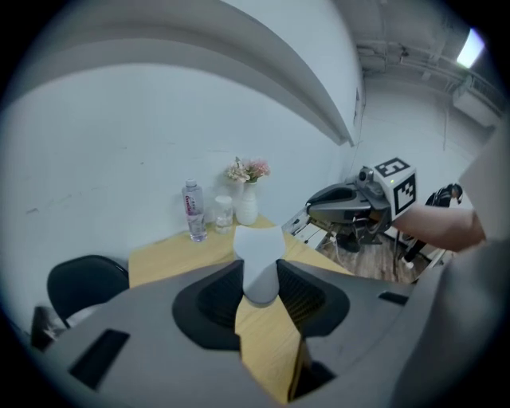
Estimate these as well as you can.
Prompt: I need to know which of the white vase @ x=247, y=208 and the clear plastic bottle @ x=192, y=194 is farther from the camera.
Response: white vase

